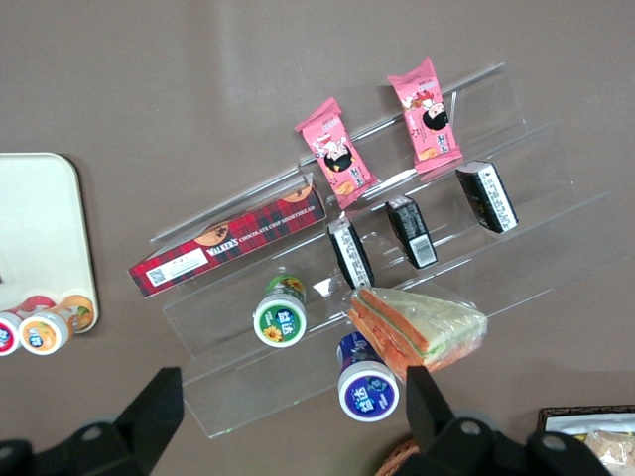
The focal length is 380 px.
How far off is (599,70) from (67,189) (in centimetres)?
73.9

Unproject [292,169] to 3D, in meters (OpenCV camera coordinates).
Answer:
(-0.041, -0.095, 0.525)

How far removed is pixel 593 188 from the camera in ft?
1.754

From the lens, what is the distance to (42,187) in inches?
20.87

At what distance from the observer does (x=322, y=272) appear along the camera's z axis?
0.535 m

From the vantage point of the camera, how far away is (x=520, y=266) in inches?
22.06

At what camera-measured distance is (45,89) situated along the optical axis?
1.653ft

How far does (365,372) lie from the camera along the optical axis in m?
0.341

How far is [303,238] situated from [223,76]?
238 millimetres

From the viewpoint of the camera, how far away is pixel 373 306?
1.231 feet

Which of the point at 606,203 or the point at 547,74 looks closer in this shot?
the point at 547,74

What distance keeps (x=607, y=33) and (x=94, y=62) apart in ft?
2.190

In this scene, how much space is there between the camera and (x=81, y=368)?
1.955 ft

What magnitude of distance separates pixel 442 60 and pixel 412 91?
9.9 centimetres

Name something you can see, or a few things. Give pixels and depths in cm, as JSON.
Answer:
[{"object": "sandwich", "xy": [417, 326], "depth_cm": 32.4}]

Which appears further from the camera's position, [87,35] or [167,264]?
[87,35]

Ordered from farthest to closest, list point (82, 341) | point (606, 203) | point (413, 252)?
point (82, 341) > point (606, 203) > point (413, 252)

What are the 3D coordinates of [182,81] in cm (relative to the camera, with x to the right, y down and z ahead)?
(-18.5, -20.8, 50.2)
